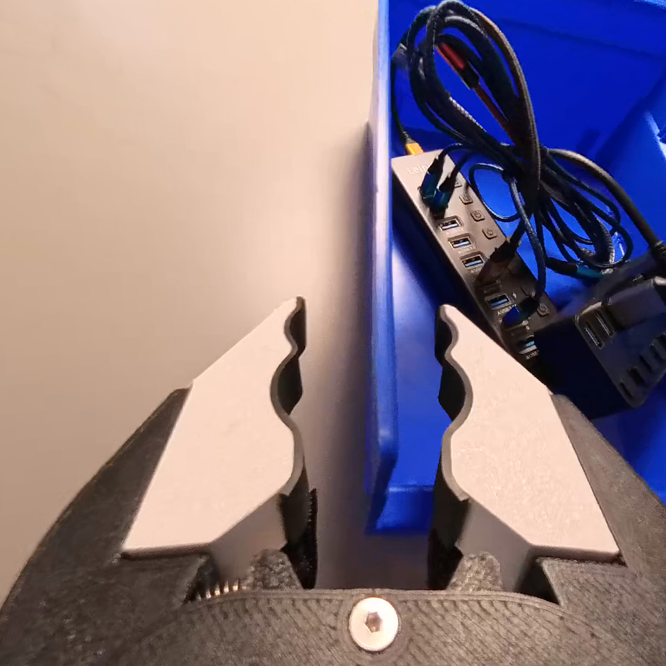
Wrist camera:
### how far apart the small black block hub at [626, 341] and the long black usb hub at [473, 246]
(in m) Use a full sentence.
In the real scene, the small black block hub at [626, 341] and the long black usb hub at [473, 246] are separated by 0.092 m, point to point.

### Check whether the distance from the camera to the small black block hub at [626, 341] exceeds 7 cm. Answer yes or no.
Yes.

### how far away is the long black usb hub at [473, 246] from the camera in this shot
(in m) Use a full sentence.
Along the camera's viewing axis, the long black usb hub at [473, 246] is 0.226 m out.

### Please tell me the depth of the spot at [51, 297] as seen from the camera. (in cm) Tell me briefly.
The depth of the spot at [51, 297] is 21.6 cm.

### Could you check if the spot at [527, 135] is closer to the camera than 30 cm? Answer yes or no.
Yes.

